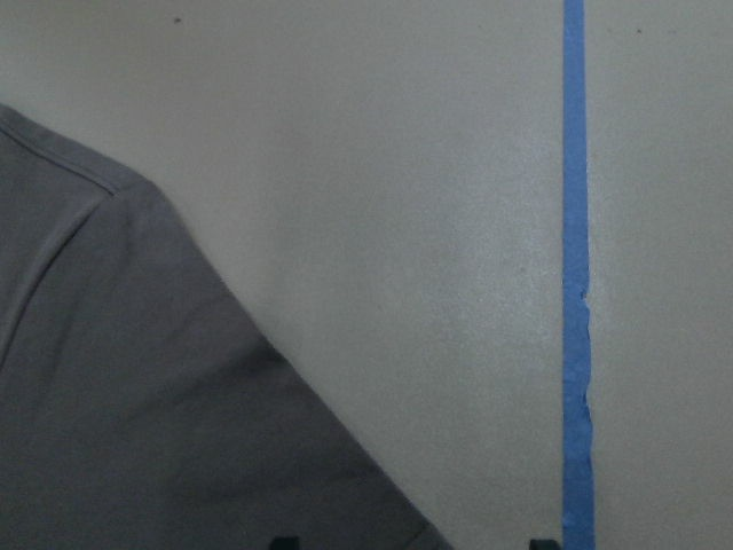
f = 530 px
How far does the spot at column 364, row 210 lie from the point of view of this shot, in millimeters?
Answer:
231 millimeters
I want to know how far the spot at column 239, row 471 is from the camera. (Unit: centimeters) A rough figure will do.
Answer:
19 centimeters
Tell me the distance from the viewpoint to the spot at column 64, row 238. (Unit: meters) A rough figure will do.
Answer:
0.24 meters
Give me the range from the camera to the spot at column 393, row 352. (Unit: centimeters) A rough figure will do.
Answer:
20 centimeters
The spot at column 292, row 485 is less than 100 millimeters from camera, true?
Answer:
No
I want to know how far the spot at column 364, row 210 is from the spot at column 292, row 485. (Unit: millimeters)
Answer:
114 millimeters
